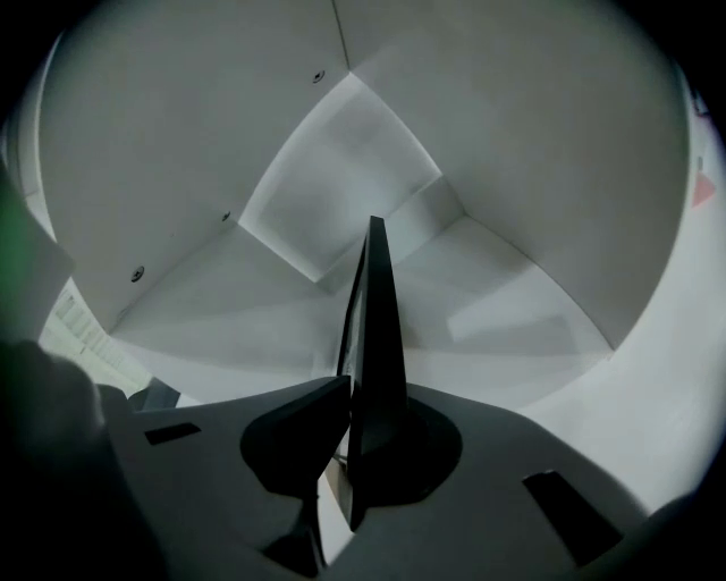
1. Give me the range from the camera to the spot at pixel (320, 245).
Estimated at 28.1 centimeters.
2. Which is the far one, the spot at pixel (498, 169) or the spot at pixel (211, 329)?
Farther: the spot at pixel (211, 329)
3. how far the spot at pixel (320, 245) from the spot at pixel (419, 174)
It's about 18.8 centimeters.
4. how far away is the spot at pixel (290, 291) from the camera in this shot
Around 25.0 centimeters.
